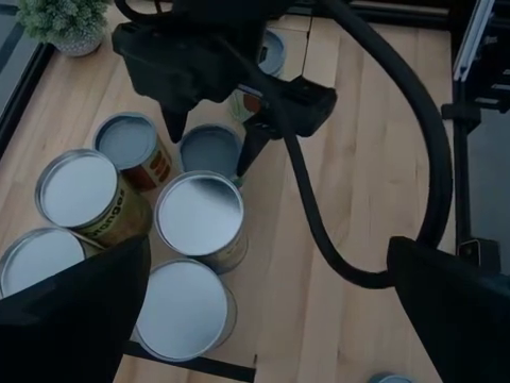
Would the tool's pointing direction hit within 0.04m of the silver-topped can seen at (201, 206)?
No
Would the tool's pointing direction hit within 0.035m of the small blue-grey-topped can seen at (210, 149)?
No
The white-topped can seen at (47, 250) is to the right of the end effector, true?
No
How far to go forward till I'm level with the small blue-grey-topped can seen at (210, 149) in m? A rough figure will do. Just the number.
0.23
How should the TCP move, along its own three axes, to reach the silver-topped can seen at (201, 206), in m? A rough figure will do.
left by 0.04, down by 0.05 and forward by 0.15
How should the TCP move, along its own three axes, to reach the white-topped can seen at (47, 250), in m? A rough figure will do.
left by 0.16, down by 0.07 and forward by 0.13
